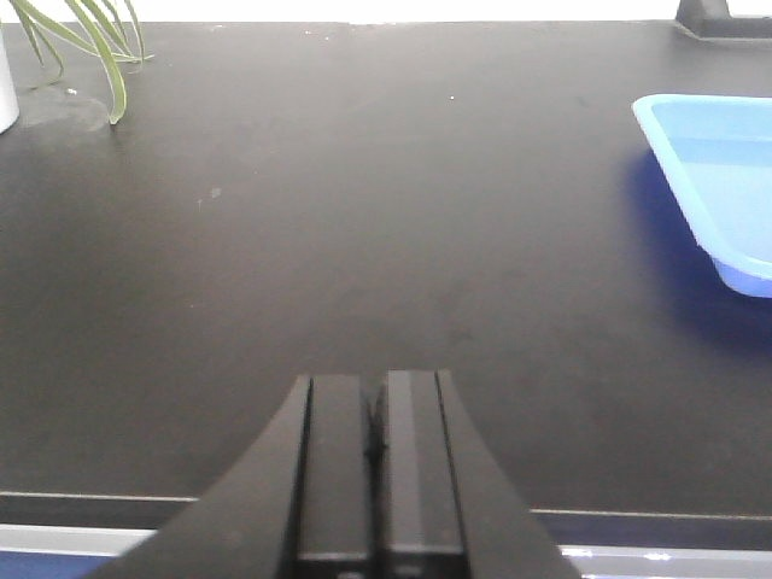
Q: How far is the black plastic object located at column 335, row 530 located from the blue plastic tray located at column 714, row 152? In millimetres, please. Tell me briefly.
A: Estimated: 496 mm.
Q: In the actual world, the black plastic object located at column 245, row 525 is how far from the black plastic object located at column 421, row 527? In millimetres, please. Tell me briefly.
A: Somewhere around 22 mm.
